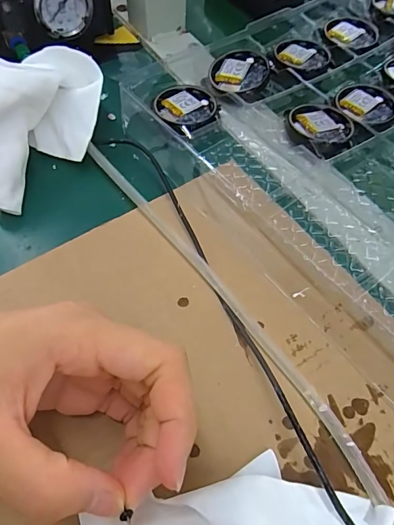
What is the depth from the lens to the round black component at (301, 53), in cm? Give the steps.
Edges: (273, 51), (329, 60)
Real size across the view ≈ 4.6 cm
Size in the image = √((329 - 273)² + (60 - 51)²) = 57 px
Focal length ≈ 410 px
Depth = focal length · real size / size in the image = 410 · 4.6 / 57 = 33.1 cm
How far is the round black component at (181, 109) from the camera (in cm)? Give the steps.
Edges: (167, 89), (206, 125)
Real size across the view ≈ 3.9 cm
Size in the image = √((206 - 167)² + (125 - 89)²) = 53 px
Depth = focal length · real size / size in the image = 410 · 3.9 / 53 = 30.2 cm
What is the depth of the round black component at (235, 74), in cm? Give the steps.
Edges: (208, 72), (270, 72)
Real size across the view ≈ 4.7 cm
Size in the image = 270 - 208 = 62 px
Depth = focal length · real size / size in the image = 410 · 4.7 / 62 = 31.1 cm
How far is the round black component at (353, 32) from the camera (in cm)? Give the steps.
Edges: (324, 29), (377, 39)
Real size across the view ≈ 4.6 cm
Size in the image = √((377 - 324)² + (39 - 29)²) = 54 px
Depth = focal length · real size / size in the image = 410 · 4.6 / 54 = 34.9 cm
